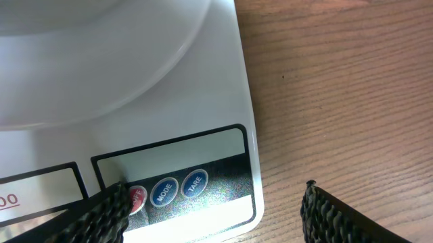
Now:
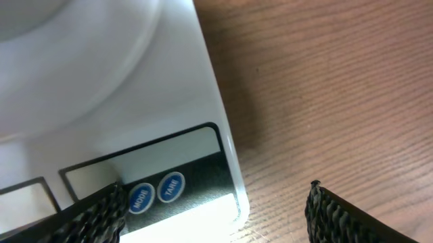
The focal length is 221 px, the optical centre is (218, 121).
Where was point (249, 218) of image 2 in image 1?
[261, 220]
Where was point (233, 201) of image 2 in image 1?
[250, 201]
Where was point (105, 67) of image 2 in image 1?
[151, 61]
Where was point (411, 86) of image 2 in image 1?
[423, 106]
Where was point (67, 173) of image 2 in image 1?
[98, 161]
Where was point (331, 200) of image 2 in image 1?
on the gripper
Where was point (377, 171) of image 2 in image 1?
[384, 185]
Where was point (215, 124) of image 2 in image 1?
[243, 126]
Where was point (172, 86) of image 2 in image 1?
[207, 86]
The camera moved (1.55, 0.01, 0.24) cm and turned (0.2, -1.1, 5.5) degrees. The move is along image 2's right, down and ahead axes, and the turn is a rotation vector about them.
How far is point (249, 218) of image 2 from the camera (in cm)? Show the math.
Same point in image 1: (261, 220)
Lens distortion: small
With the camera's turn undone = (261, 220) rotated by (-0.2, 1.1, -5.5) degrees = (275, 217)
Parallax in x = 275 - 249 = 26 px
Pixels from centre = 275 - 218 = 57 px
Depth = (focal length × move right - pixels from centre × move ahead) / parallax = (221 × 1.55 - 57 × 0.24) / 26 = (342.55 - 13.68) / 26 = 328.87 / 26 = 12.6 cm
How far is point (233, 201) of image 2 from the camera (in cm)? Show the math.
Same point in image 1: (250, 201)
Lens distortion: small
With the camera's turn undone = (250, 201) rotated by (-0.2, 1.1, -5.5) degrees = (262, 198)
Parallax in x = 262 - 233 = 29 px
Pixels from centre = 262 - 218 = 44 px
Depth = (focal length × move right - pixels from centre × move ahead) / parallax = (221 × 1.55 - 44 × 0.24) / 29 = (342.55 - 10.56) / 29 = 331.99 / 29 = 11.4 cm
